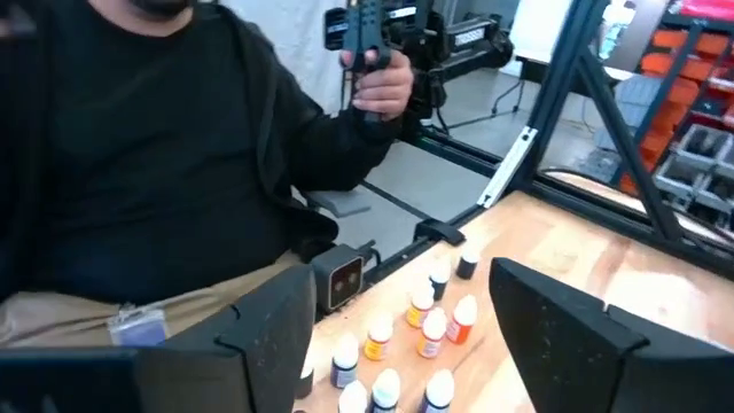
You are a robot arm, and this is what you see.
- depth excess of point (248, 79) over point (601, 242): 84 mm
- further back: point (681, 118) or point (163, 114): point (681, 118)
- estimated depth of point (482, 53): 774 mm
- point (149, 73) distance from lens: 495 mm
- line length point (163, 114) to point (39, 170): 158 mm
